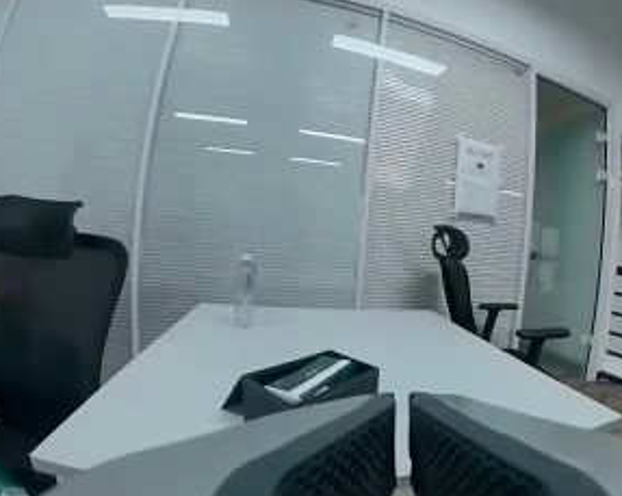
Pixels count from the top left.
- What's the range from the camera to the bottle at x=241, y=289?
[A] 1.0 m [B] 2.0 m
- [A] 1.0 m
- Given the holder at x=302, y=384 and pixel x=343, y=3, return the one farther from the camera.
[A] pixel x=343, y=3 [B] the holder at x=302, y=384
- [A] pixel x=343, y=3
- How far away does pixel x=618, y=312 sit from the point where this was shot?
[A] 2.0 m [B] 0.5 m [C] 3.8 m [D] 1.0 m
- [A] 2.0 m
